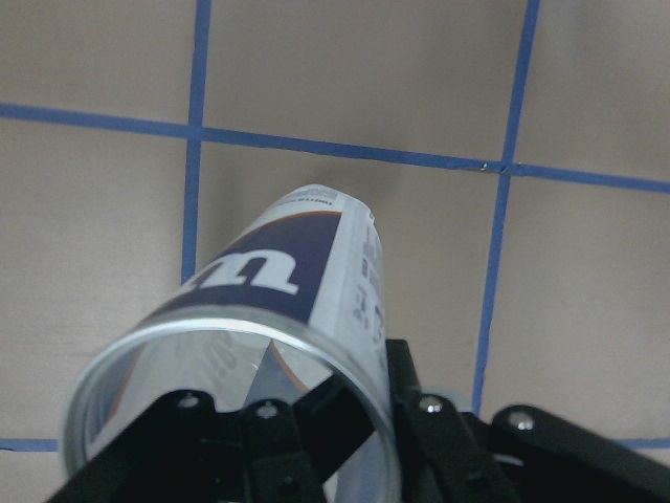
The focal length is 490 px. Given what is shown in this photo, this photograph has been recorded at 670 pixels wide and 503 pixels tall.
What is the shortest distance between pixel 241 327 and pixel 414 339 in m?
0.286

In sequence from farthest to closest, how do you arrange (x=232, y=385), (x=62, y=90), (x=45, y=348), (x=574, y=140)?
(x=574, y=140)
(x=45, y=348)
(x=62, y=90)
(x=232, y=385)

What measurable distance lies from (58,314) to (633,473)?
1.218 feet

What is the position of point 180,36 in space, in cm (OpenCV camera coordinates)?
(-11.3, -14.7, 33.8)

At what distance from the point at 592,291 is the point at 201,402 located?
0.379 m

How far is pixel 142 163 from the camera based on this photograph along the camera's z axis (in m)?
0.347

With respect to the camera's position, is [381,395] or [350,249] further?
[350,249]

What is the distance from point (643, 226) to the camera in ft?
1.327

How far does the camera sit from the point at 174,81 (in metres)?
0.342

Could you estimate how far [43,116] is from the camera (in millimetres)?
334

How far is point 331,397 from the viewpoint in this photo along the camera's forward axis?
0.121m

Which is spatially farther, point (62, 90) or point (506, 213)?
point (506, 213)

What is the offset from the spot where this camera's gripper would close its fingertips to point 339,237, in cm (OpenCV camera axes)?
(-1.3, -4.3, 3.0)

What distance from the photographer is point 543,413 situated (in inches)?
4.26

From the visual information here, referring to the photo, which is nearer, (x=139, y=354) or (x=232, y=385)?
(x=139, y=354)

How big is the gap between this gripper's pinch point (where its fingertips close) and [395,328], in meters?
0.231

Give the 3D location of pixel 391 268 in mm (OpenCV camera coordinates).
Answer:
(37, 15, 381)

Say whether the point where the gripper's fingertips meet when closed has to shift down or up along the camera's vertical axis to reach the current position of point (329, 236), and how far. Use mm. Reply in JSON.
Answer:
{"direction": "up", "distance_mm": 44}

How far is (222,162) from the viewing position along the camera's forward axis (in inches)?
13.93

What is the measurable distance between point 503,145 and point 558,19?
0.103 m

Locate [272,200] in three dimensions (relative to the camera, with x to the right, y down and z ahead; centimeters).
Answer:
(-5.2, -3.6, 36.2)

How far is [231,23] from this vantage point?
341mm

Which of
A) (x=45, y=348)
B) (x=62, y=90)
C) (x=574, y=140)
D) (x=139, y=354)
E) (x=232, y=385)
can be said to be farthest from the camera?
(x=574, y=140)

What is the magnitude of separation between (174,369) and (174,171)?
8.09 inches

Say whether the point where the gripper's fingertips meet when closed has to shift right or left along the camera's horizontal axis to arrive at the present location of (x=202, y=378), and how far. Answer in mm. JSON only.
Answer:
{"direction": "left", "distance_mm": 67}

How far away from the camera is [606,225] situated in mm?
400

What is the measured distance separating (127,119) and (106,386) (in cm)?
24.7
